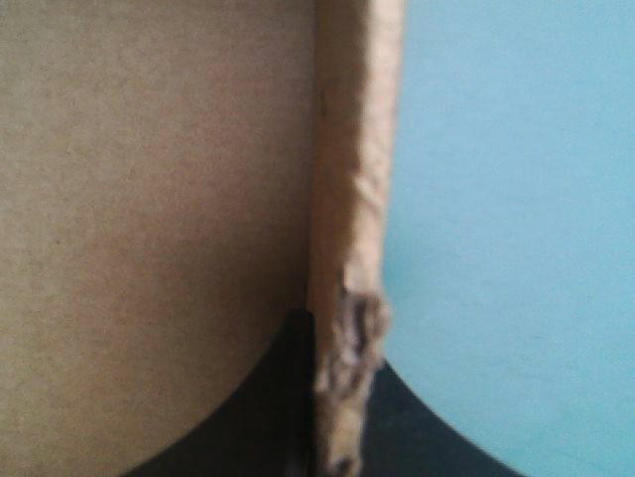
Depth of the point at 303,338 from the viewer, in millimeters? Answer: approximately 101 millimeters
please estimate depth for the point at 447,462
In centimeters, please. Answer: approximately 6.2 centimeters
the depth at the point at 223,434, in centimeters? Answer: approximately 6.9 centimeters
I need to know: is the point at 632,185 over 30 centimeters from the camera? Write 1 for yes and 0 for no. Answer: 0
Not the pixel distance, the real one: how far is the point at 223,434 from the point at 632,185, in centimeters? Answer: approximately 15.7 centimeters
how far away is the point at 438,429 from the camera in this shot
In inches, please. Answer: approximately 2.8 inches
